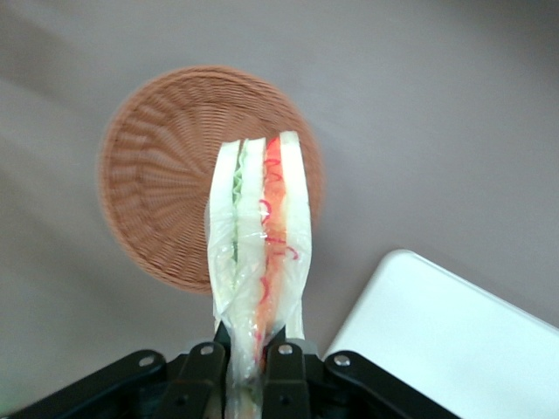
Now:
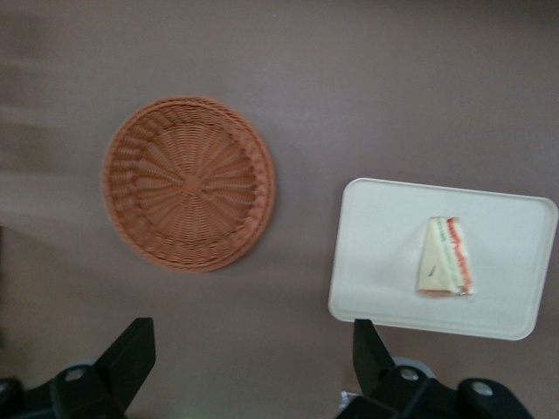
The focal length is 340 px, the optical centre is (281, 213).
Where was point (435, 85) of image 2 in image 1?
[542, 182]
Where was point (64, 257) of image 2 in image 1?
[25, 203]
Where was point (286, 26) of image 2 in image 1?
[401, 39]
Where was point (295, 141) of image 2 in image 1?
[354, 180]
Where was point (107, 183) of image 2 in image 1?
[111, 142]
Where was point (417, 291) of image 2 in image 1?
hidden
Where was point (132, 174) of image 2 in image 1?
[145, 140]
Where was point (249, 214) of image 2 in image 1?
hidden
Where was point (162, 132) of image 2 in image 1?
[200, 104]
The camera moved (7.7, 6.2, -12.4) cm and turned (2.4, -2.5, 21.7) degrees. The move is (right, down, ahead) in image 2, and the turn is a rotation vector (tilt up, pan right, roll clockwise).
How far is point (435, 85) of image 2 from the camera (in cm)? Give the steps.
Match in image 1: (542, 182)
Lens distortion: small
Corrected for the turn = (542, 182) rotated by (-2.4, 2.5, -21.7) degrees = (535, 96)
Shift in x = 535 - 435 = 100 px
Pixels from centre = 535 - 281 = 254 px
Depth = (focal length × move right - pixels from centre × move ahead) / shift = (340 × 7.7 - 254 × (-12.4)) / 100 = (2618 - (-3149.6)) / 100 = 5767.6 / 100 = 57.7 cm
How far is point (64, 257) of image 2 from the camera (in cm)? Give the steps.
Match in image 1: (25, 203)
Lens distortion: small
Corrected for the turn = (25, 203) rotated by (-2.4, 2.5, -21.7) degrees = (62, 307)
Shift in y = 307 - 257 = 50 px
Pixels from centre = 307 - 213 = 94 px
Depth = (focal length × move down - pixels from centre × move ahead) / shift = (340 × 6.2 - 94 × (-12.4)) / 50 = (2108 - (-1165.6)) / 50 = 3273.6 / 50 = 65.5 cm
